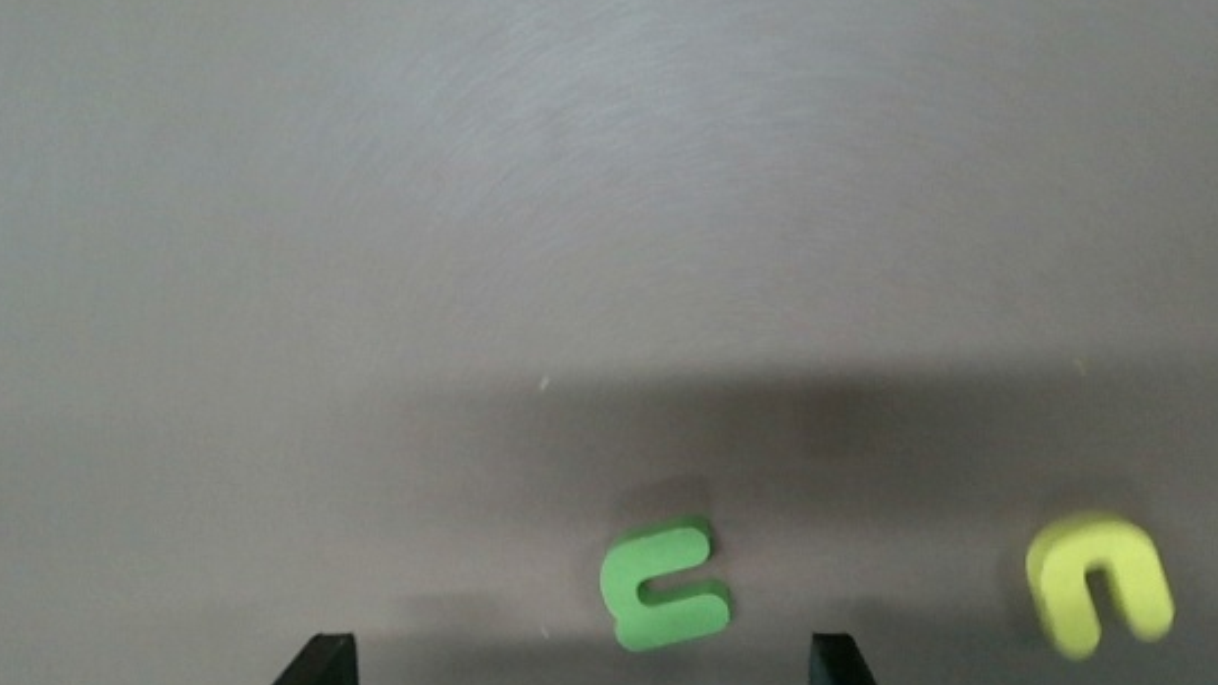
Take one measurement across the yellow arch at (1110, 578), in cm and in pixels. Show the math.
Physical size ≈ 2.5 cm
Endpoints: (1034, 601), (1161, 563)
Size in pixels = √((1161 − 1034)² + (601 − 563)²) = 133 px
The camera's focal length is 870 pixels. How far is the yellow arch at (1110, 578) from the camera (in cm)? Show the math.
Distance = focal length × physical size ÷ size in pixels = 870 × 2.5 ÷ 133 = 16.4 cm
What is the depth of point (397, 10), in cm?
17.5
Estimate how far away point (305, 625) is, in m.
0.191
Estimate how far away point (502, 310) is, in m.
0.179
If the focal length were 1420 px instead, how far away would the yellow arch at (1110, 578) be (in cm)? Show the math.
Distance = focal length × physical size ÷ size in pixels = 1420 × 2.5 ÷ 133 = 26.7 cm
